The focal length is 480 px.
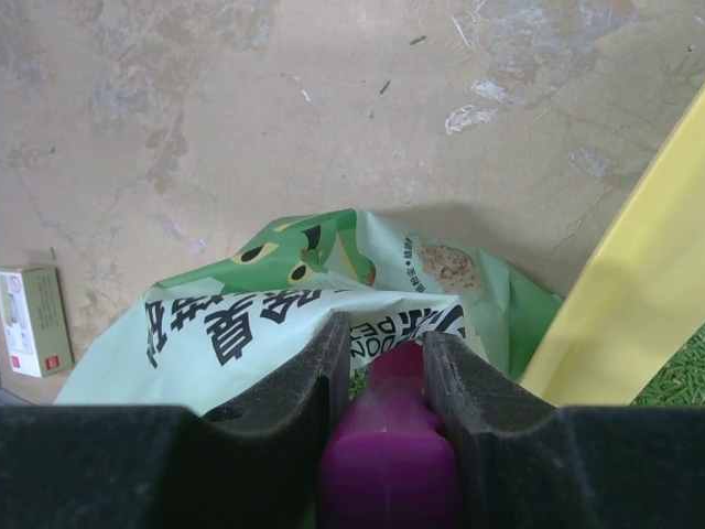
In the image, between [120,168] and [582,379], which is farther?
[120,168]

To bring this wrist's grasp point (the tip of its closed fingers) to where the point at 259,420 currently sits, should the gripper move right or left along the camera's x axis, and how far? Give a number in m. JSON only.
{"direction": "left", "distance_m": 0.024}

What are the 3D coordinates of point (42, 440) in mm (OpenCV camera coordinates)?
(-21, 12, 35)

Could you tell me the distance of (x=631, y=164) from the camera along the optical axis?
0.809 feet

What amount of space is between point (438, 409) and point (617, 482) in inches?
2.55

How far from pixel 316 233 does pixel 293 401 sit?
149 millimetres

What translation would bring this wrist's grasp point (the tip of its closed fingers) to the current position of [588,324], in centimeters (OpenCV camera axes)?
(8.6, 0.7, 3.9)

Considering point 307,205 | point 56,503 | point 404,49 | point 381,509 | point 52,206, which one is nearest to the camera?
point 56,503

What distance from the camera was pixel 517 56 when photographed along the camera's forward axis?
0.27 m

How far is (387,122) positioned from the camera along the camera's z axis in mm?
312

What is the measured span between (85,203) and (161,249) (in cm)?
10.5

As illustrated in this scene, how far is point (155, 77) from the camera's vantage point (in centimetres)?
40.3

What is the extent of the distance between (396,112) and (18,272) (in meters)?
0.41

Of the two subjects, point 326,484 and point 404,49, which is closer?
point 326,484

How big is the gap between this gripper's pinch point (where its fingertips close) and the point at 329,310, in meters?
0.02

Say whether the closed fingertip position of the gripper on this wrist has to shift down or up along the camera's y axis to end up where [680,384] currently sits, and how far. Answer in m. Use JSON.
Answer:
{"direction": "down", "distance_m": 0.048}

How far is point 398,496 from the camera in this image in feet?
0.24

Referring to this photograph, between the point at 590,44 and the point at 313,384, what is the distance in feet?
0.82

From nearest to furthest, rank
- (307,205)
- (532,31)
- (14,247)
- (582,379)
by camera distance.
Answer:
(582,379), (532,31), (307,205), (14,247)

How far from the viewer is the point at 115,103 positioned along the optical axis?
433 mm

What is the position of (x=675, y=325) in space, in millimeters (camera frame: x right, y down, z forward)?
(103, 19, 143)

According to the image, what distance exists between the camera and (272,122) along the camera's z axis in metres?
0.36

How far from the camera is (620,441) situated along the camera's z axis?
0.102ft

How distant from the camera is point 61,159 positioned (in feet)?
1.59

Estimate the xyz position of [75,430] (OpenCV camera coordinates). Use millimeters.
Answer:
(-19, 12, 35)

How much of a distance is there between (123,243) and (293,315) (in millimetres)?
350

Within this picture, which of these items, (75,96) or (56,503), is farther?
(75,96)
